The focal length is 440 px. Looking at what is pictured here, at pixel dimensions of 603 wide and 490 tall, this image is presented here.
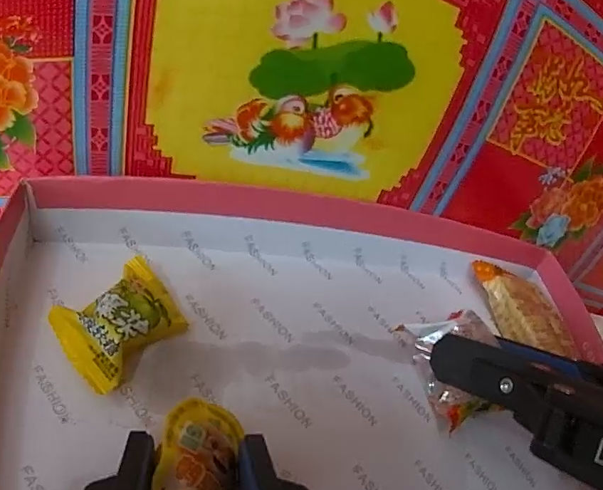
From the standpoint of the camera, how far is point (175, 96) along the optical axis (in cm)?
14.7

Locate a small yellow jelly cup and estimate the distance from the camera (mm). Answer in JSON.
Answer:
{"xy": [198, 471], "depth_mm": 92}

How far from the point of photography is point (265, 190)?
17.8 centimetres

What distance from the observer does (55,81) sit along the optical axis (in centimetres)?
12.9

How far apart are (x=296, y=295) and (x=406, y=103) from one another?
92 millimetres

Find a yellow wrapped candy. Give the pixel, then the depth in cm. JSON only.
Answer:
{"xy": [115, 326], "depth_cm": 12.1}

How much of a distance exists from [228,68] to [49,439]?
13.7 cm

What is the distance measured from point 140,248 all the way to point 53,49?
89 millimetres

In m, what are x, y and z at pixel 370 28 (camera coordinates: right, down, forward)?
(0.029, -0.078, 0.143)

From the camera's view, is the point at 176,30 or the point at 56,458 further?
the point at 176,30

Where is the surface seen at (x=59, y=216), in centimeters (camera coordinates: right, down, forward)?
(-9.5, -1.5, 15.5)

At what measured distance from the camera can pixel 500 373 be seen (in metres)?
0.132

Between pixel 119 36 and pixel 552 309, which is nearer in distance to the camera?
pixel 119 36

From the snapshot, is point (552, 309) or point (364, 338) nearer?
point (364, 338)

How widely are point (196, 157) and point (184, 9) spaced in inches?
2.38

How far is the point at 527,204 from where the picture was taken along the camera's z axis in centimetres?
21.4

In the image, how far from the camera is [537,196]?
0.693 feet

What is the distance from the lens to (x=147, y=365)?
13.5 cm

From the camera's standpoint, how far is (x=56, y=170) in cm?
15.3
